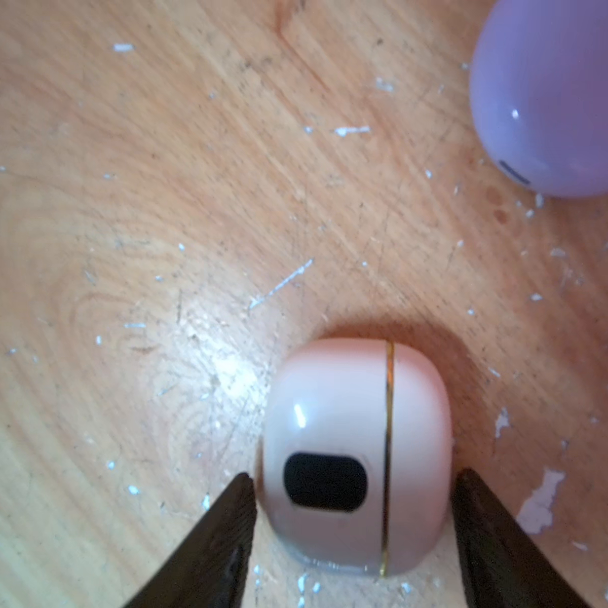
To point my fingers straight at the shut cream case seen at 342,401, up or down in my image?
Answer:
The answer is up.
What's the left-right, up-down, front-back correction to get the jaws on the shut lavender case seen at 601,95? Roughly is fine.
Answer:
Travel 0.05 metres to the right, 0.09 metres up and 0.02 metres forward.
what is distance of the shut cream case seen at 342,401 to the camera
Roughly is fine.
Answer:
About 0.07 metres from the camera.
